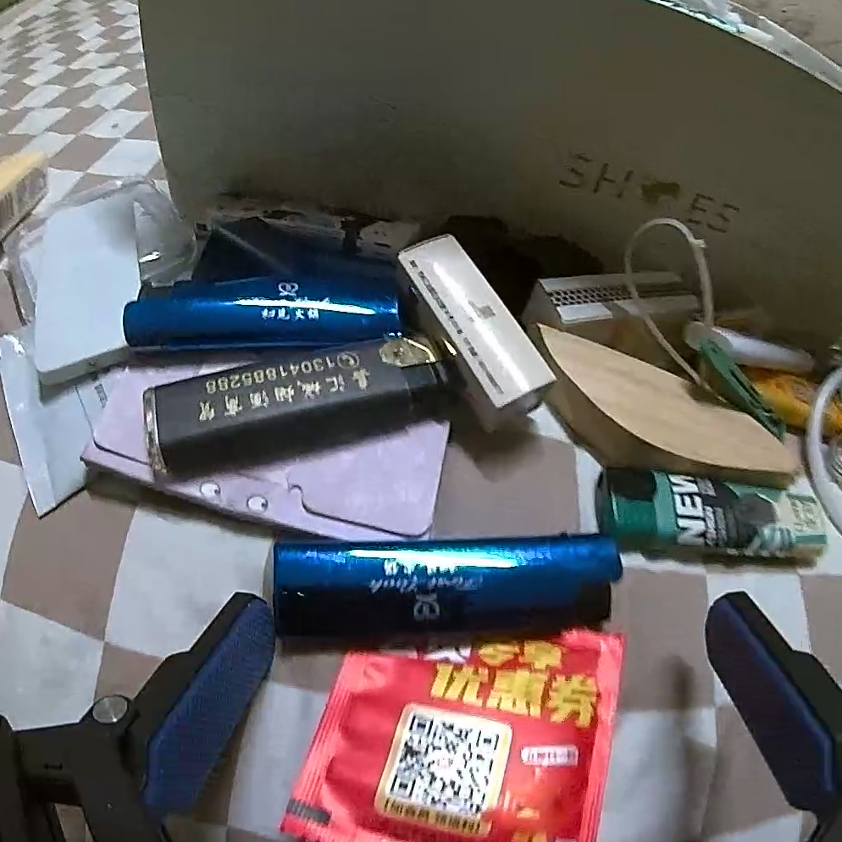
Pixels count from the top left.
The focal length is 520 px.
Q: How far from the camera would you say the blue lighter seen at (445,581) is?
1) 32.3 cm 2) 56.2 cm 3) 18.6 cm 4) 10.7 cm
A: 4) 10.7 cm
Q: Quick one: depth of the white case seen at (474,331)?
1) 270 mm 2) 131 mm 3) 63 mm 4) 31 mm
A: 2) 131 mm
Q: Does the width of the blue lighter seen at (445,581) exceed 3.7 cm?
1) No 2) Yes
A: 1) No
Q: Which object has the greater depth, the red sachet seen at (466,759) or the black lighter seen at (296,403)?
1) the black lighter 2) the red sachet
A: 1) the black lighter
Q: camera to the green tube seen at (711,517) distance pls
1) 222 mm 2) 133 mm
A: 2) 133 mm
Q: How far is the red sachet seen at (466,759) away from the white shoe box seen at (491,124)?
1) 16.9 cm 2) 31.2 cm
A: 1) 16.9 cm
